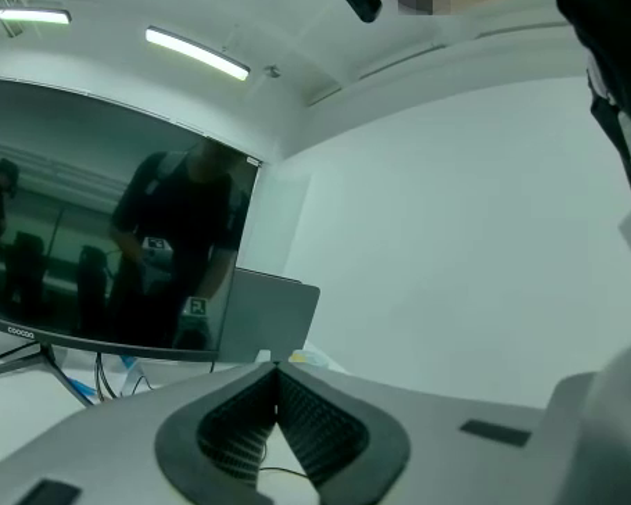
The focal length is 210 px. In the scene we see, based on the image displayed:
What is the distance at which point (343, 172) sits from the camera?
192.7cm

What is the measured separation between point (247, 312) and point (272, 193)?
2.646m

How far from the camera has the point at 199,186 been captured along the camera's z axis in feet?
0.927

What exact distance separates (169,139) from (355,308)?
4.760 feet

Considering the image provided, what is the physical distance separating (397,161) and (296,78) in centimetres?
233.9

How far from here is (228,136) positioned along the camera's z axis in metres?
2.444

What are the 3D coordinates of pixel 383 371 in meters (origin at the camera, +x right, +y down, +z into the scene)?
(0.444, 0.730, 1.199)

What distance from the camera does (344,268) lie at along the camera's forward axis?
1.645 metres

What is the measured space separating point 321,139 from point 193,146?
2758 mm

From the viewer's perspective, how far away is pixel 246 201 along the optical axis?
340 millimetres

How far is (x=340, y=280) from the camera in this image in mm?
1643

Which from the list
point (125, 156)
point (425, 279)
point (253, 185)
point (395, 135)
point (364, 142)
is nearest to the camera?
point (125, 156)

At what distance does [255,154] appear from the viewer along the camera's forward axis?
2731 millimetres

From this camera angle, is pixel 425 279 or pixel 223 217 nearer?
pixel 223 217

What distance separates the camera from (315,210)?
6.871ft

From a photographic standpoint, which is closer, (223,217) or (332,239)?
(223,217)

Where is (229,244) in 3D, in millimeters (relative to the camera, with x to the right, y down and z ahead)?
(-139, -13, 321)

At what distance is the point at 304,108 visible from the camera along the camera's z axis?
3.074 meters

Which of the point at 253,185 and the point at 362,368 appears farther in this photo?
the point at 362,368

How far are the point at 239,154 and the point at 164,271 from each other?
0.755ft

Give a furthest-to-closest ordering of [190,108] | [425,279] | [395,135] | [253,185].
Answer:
1. [190,108]
2. [395,135]
3. [425,279]
4. [253,185]

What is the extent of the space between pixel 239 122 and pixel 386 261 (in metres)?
2.616

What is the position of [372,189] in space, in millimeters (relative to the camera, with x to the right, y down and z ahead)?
(453, -494, 1627)
